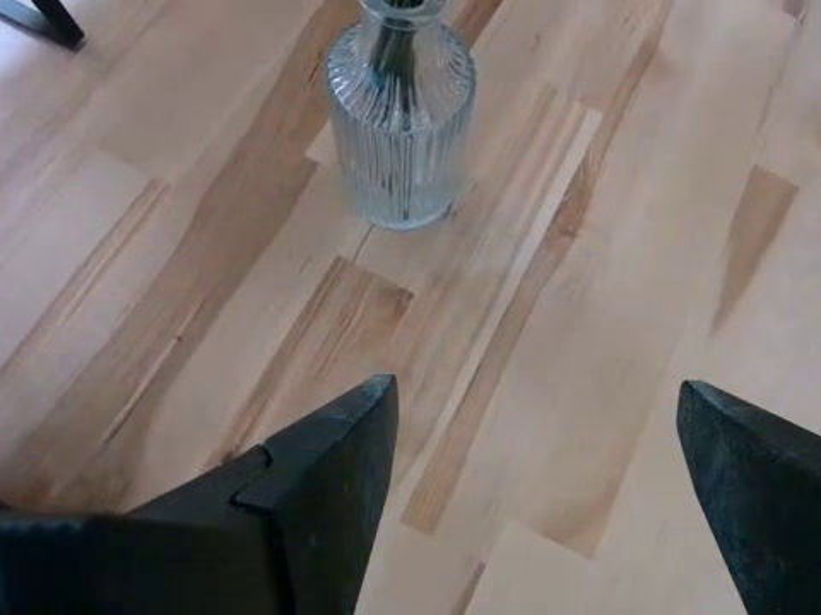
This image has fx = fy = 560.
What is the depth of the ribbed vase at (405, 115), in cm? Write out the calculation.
True span ≈ 5.5 cm
Edge pixels: (332, 115), (471, 115)
Span in the image = 471 - 332 = 139 px
Depth = focal length × true span / span in the image = 560 × 5.5 / 139 = 22.2 cm
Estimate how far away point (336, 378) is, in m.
0.262
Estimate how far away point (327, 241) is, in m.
0.280
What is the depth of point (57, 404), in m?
0.240
